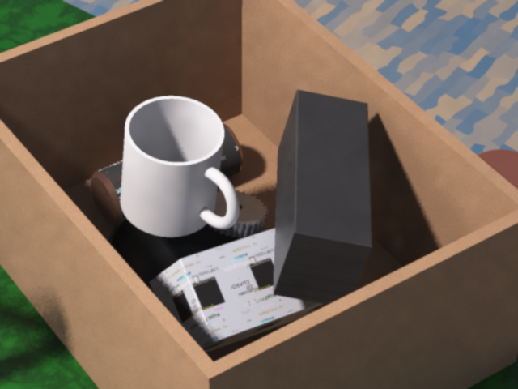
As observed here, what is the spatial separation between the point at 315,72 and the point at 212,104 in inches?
6.08

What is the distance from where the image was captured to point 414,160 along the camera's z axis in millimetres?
1310

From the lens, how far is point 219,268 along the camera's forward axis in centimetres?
125.1

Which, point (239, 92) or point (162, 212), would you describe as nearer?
point (162, 212)

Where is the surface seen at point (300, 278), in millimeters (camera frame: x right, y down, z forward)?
(32, 64, 1218)

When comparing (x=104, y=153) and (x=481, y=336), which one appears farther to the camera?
(x=104, y=153)

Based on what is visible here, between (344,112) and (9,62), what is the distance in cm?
28.5

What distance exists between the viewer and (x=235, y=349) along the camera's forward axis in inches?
51.99

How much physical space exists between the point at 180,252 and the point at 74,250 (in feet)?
0.660

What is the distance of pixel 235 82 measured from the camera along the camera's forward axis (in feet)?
4.974

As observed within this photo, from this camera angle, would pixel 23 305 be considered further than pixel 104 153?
No

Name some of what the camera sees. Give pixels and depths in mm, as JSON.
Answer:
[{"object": "mug", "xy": [172, 185], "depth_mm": 1285}]

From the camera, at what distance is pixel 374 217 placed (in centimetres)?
140.4

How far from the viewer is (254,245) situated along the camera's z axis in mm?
1272

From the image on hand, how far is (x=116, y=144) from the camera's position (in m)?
1.470

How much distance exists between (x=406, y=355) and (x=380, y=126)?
21.9 centimetres

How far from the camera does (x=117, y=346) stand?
1212mm

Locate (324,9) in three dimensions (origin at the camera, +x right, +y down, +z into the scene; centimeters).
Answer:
(11.3, -32.0, 275.7)
